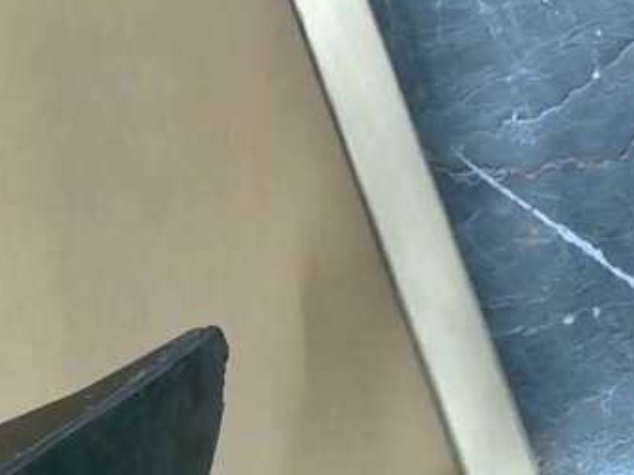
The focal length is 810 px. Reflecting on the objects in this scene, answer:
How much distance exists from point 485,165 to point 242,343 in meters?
0.073

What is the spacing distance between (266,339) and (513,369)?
0.061 meters

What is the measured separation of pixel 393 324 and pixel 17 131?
0.101 meters

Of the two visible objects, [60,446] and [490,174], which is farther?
[490,174]

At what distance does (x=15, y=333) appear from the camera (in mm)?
211

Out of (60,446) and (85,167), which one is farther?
(85,167)

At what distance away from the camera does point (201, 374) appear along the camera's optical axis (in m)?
0.139

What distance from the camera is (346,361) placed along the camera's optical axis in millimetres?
198

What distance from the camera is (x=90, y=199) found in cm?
20.7

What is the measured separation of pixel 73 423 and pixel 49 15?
0.133 metres

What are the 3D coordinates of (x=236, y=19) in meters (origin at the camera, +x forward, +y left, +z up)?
(0.199, 0.018, 0.052)

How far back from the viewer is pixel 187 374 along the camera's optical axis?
0.133 metres

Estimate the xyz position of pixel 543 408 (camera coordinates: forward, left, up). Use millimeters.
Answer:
(193, -56, -42)

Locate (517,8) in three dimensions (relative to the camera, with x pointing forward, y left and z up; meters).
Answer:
(0.191, -0.049, 0.056)

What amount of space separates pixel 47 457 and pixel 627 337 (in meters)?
0.142

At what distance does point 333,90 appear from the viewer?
189 mm

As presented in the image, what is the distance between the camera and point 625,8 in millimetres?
187

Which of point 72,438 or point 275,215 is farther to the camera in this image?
point 275,215

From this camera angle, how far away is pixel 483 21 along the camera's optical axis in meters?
0.193

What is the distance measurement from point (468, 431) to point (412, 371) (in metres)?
0.020

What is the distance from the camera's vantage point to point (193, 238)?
20.3cm
